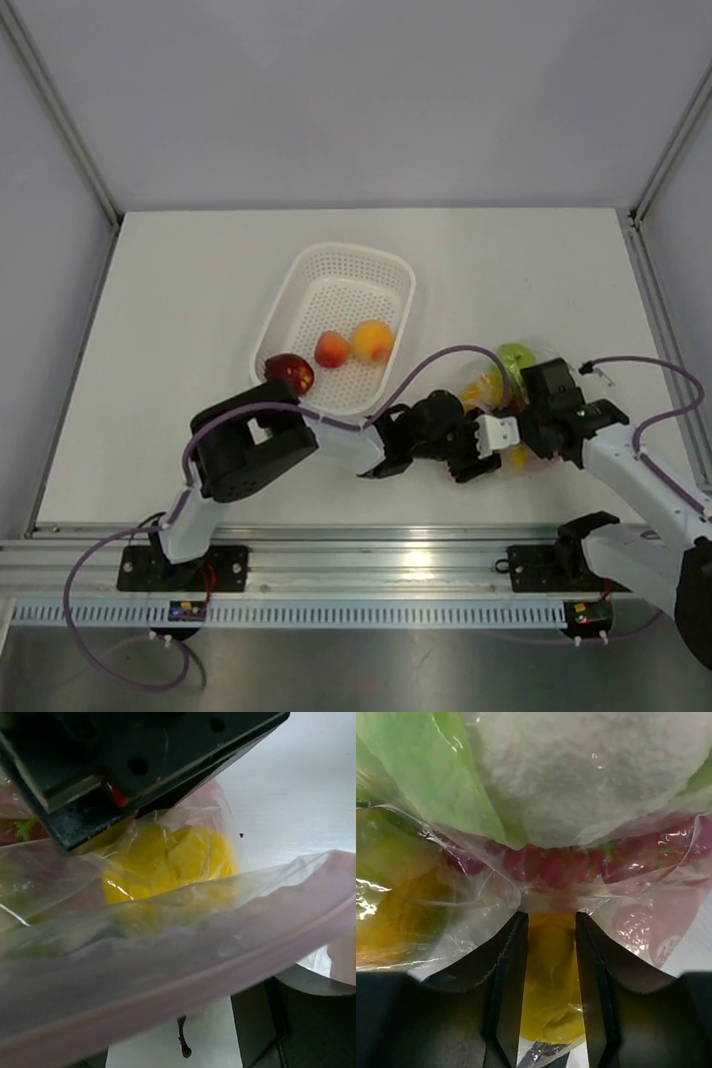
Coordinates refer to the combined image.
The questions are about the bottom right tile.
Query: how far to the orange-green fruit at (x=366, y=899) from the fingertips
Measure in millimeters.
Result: Roughly 76 mm.
